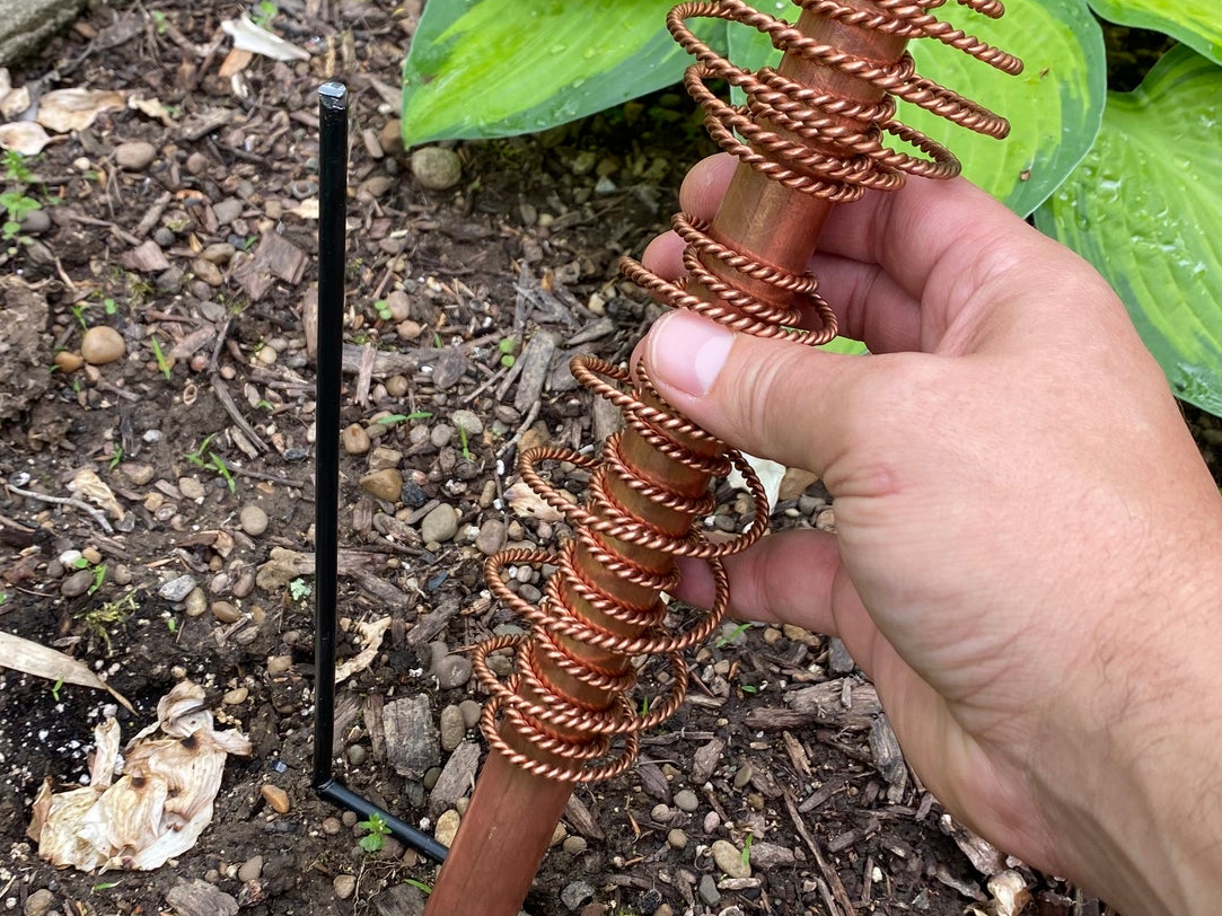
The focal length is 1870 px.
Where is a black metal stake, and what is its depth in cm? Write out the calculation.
Position in the image: (333, 461)
Endpoints: (326, 89), (345, 807)
Apparent span = sqrt((345 - 326)^2 + (807 - 89)^2) = 718 px
Actual span ≈ 18.8 cm
Distance = focal length * actual span / apparent span = 1870 * 18.8 / 718 = 49.0 cm
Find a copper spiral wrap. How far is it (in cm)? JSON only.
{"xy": [737, 289], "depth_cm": 42.8}
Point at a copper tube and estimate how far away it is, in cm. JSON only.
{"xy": [665, 448], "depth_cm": 44.0}
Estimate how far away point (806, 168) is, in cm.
40.4
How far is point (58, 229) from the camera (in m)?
0.703
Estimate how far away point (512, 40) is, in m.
0.694
